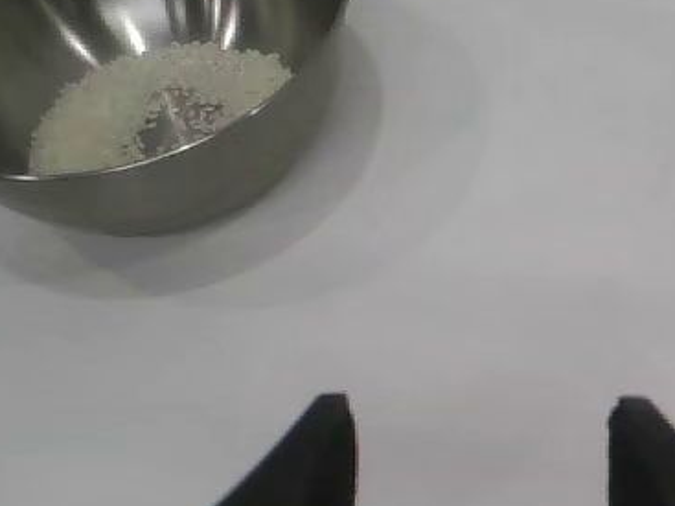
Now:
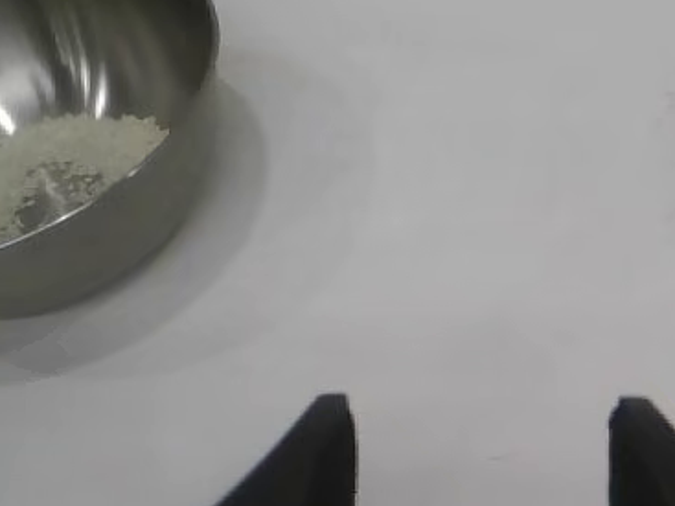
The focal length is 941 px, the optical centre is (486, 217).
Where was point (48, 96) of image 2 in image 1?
[180, 21]
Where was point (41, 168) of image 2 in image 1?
[165, 92]
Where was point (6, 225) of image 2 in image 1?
[128, 144]
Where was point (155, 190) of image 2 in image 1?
[274, 129]
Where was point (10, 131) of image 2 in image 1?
[139, 52]
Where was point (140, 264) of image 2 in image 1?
[250, 198]
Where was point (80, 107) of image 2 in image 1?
[208, 36]
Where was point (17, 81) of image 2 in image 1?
[151, 4]
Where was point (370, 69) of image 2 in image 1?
[495, 27]
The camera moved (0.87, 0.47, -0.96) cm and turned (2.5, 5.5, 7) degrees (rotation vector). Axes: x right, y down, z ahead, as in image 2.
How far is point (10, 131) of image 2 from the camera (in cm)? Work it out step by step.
Same point in image 1: (139, 52)
Lens distortion: small
Without the rotation = (139, 52) rotated by (-2.5, -5.5, -7) degrees = (19, 138)
Disparity in x = 19 - 10 = 9 px, too small to triangulate
Depth ~ 49.2 cm
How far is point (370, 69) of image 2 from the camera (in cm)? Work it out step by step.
Same point in image 1: (495, 27)
Lens distortion: small
Without the rotation = (495, 27) rotated by (-2.5, -5.5, -7) degrees = (384, 74)
Disparity in x = 384 - 370 = 14 px
Pixels from centre = 384 - 486 = -102 px
Depth = (focal length * move right - pixels from centre * move ahead) / disparity = (941 * 0.87 - (-102) * (-0.96)) / 14 = (818.67 - 97.92) / 14 = 720.75 / 14 = 51.5 cm
